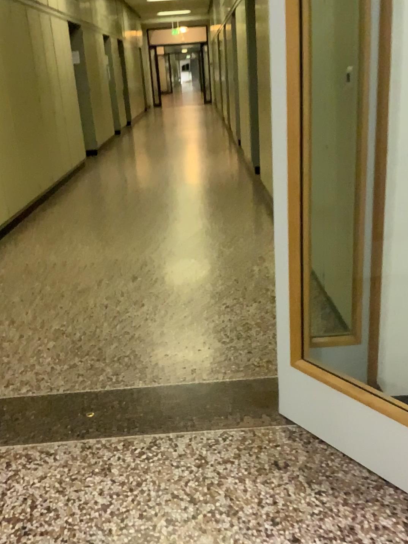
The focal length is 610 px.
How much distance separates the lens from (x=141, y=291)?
417 cm

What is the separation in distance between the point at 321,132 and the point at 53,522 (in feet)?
7.54

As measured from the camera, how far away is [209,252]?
4911 millimetres

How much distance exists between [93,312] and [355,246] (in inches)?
77.8

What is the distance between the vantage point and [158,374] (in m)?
2.98

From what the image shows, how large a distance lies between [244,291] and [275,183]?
6.14 feet

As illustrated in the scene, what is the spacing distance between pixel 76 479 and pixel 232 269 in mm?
2499

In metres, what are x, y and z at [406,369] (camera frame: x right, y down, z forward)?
(0.80, 0.38, 2.39)

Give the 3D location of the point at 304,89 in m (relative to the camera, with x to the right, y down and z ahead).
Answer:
(0.37, -0.67, 2.28)

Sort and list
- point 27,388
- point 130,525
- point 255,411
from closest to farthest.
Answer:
point 130,525, point 255,411, point 27,388

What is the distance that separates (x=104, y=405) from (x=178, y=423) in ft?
1.26

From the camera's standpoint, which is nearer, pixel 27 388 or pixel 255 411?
pixel 255 411

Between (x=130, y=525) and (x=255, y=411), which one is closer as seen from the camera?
(x=130, y=525)

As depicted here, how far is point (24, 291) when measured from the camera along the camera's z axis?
4.33m

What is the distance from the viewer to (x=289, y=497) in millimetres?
2048

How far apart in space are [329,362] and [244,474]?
0.68 metres

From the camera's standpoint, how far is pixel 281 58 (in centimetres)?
208

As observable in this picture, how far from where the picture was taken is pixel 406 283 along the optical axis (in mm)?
2315

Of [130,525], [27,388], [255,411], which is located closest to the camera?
[130,525]

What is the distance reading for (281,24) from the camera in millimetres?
2057

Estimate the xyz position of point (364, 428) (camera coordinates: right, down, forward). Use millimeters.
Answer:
(564, 553, 2117)

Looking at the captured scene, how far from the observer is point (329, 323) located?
10.2 ft
